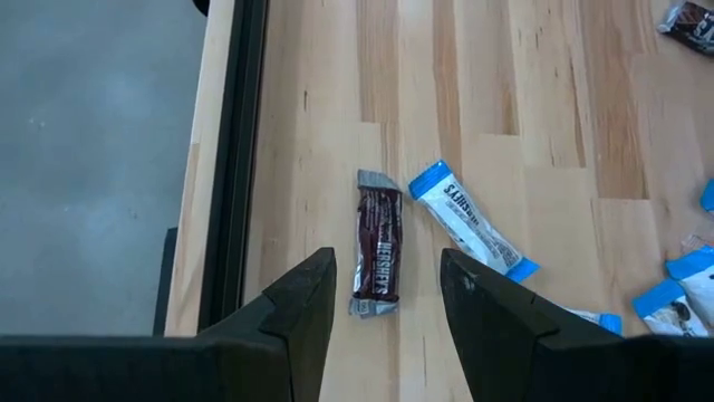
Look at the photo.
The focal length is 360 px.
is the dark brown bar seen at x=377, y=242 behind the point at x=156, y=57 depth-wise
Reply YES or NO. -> NO
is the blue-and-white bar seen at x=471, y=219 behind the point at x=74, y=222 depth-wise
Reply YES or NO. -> NO
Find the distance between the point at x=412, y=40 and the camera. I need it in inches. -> about 10.5 inches
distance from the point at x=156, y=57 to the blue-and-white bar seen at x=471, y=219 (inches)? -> about 52.7 inches
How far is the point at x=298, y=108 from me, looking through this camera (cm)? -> about 24.9 centimeters
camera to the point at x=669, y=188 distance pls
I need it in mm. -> about 252 millimeters
